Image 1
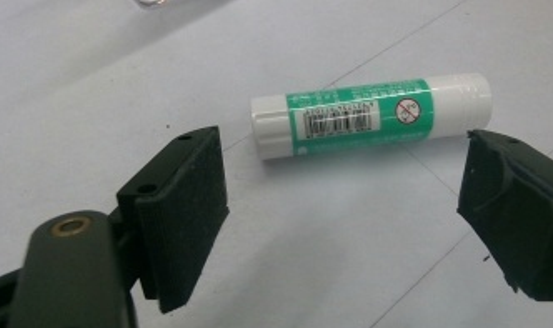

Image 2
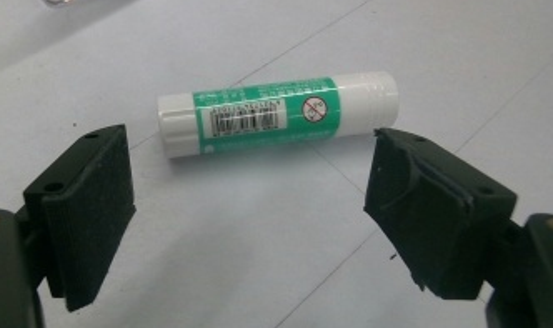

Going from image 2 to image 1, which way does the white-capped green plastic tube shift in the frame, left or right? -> right
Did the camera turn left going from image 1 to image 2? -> no
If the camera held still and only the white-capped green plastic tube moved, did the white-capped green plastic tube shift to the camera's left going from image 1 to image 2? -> yes
